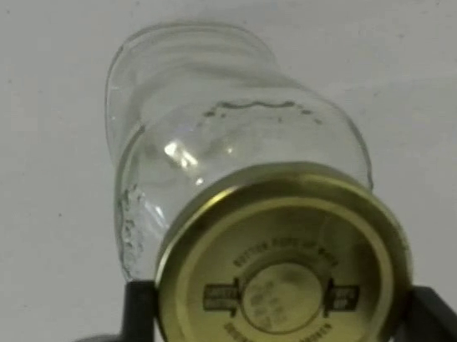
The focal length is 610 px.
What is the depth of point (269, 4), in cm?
29.1
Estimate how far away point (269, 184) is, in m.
0.146
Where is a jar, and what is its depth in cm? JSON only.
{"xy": [258, 230], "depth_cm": 15.1}
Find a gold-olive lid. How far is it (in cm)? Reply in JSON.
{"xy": [284, 272], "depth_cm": 15.6}
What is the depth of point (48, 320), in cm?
36.8
